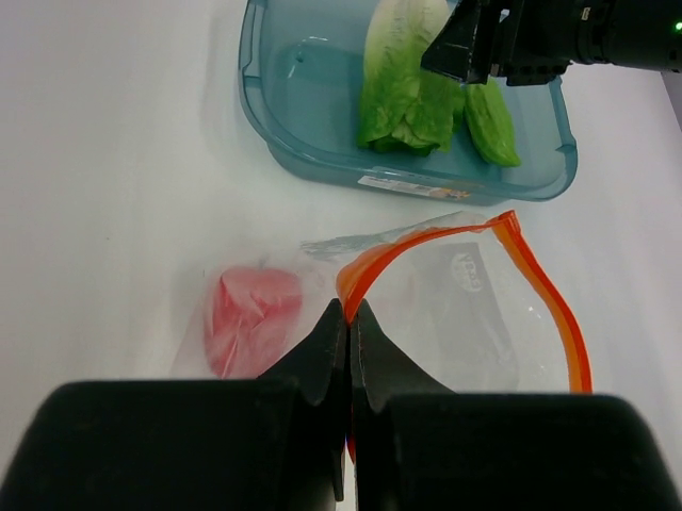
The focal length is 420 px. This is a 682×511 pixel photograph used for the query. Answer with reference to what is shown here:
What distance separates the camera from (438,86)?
1.350ft

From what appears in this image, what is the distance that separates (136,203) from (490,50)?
0.323 m

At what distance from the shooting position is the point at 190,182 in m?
0.395

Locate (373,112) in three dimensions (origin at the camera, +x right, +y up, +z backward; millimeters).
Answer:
(28, 150, -432)

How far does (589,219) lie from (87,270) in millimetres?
583

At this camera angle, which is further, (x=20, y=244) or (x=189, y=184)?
(x=189, y=184)

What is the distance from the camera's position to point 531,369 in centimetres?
44.6

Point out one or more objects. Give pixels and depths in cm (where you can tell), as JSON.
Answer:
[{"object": "red pepper", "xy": [252, 314], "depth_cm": 36.2}, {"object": "zip-top bag", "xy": [469, 305]}]

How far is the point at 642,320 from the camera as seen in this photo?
20.58 inches

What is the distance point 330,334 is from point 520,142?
0.486 m

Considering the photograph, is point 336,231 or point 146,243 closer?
point 146,243

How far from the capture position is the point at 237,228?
1.297ft

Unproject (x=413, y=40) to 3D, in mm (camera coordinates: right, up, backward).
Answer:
(67, 213, -409)

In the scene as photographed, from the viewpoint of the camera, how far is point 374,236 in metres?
0.438

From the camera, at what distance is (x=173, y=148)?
1.315ft

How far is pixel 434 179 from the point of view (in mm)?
398

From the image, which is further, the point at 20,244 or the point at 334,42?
the point at 334,42

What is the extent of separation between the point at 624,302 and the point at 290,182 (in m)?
0.444
